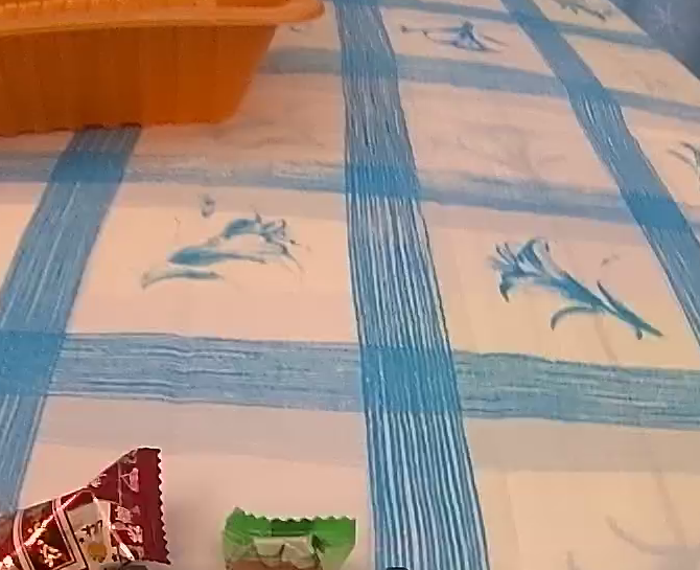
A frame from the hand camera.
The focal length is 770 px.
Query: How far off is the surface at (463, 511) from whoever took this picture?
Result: about 190 mm
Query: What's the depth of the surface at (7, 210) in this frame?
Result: about 272 mm
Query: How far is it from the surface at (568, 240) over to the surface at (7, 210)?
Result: about 212 mm
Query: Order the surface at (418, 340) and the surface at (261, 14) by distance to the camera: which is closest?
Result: the surface at (418, 340)
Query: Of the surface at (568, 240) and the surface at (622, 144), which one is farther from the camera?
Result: the surface at (622, 144)
